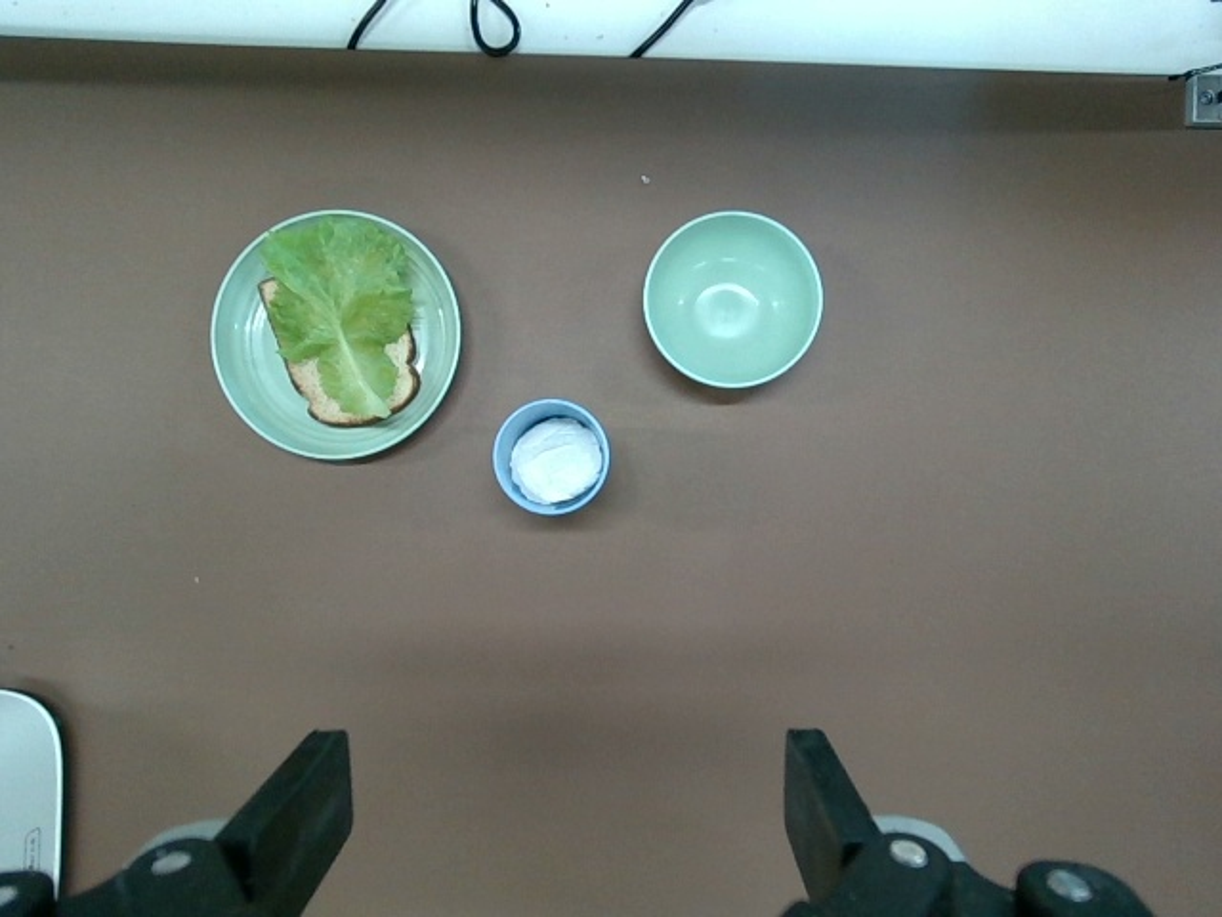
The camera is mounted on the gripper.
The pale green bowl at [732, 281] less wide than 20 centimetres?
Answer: Yes.
